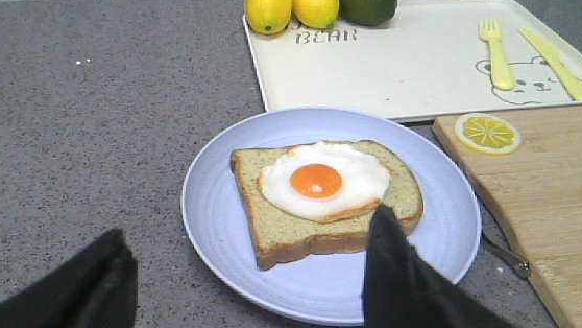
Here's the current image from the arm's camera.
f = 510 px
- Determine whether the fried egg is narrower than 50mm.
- no
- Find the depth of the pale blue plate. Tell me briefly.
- 362mm, roughly.
